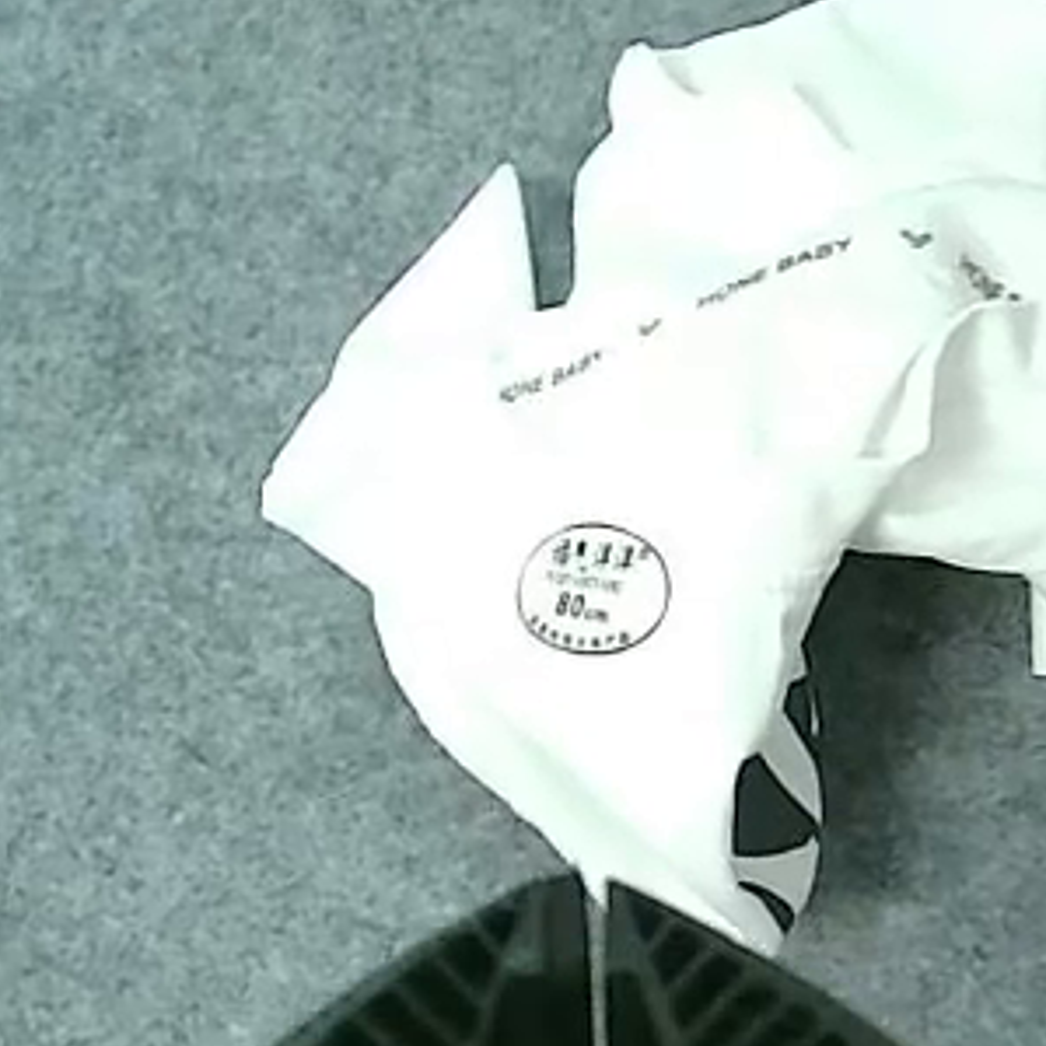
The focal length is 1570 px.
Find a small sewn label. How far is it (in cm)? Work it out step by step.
Position in the image: (592, 585)
Endpoints: (594, 523), (594, 652)
Size in pixels = 652 - 523 = 129 px
Actual size ≈ 2.2 cm
Distance from the camera = focal length · actual size / size in pixels = 1570 · 2.2 / 129 = 26.8 cm
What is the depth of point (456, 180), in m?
0.359
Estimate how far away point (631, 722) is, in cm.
25.1
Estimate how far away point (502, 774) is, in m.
0.290
